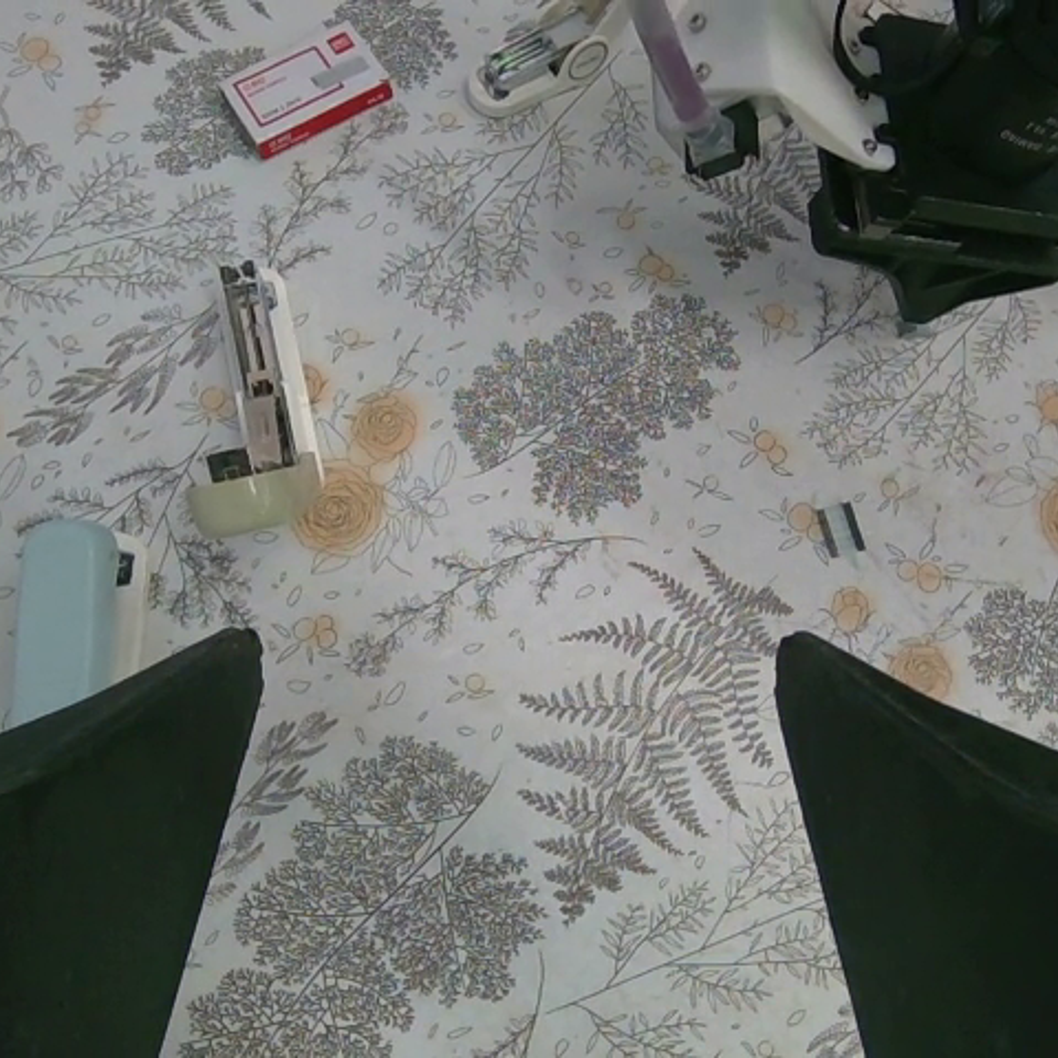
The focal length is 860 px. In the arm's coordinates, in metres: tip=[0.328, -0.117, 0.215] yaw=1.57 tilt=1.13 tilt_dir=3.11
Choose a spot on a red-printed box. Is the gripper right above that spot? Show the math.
Red-printed box: pixel (305, 89)
Spot straight below the gripper: (488, 713)
Offset right in the picture ≈ -0.087 m
Offset up in the picture ≈ 0.274 m
Picture right, in the arm's axes = (cos(yaw), sin(yaw)) = (cos(1.57), sin(1.57)) = (0.001, 1.000)
Picture up, in the arm's axes = (-sin(yaw), cos(yaw)) = (-1.000, 0.001)
Move = offset right × picture right + offset up × picture up = -0.087 × (0.001, 1.000) + 0.274 × (-1.000, 0.001) = (-0.274, -0.087) m
New position = tip + move = (0.328, -0.117) + (-0.274, -0.087) = (0.054, -0.204) m
Distance to move = √((-0.274)² + (-0.087)²) = 0.287 m
Lined up (within 0.02 m)? 0.287 ≥ 0.02, so no
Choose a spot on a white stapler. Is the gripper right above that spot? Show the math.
White stapler: pixel (267, 483)
Spot straight below the gripper: (488, 713)
Offset right in the picture ≈ -0.076 m
Offset up in the picture ≈ 0.071 m
Picture right, in the arm's axes = (cos(yaw), sin(yaw)) = (cos(1.57), sin(1.57)) = (0.001, 1.000)
Picture up, in the arm's axes = (-sin(yaw), cos(yaw)) = (-1.000, 0.001)
Move = offset right × picture right + offset up × picture up = -0.076 × (0.001, 1.000) + 0.071 × (-1.000, 0.001) = (-0.071, -0.076) m
New position = tip + move = (0.328, -0.117) + (-0.071, -0.076) = (0.257, -0.193) m
Distance to move = √((-0.071)² + (-0.076)²) = 0.104 m
Lined up (within 0.02 m)? 0.104 ≥ 0.02, so no
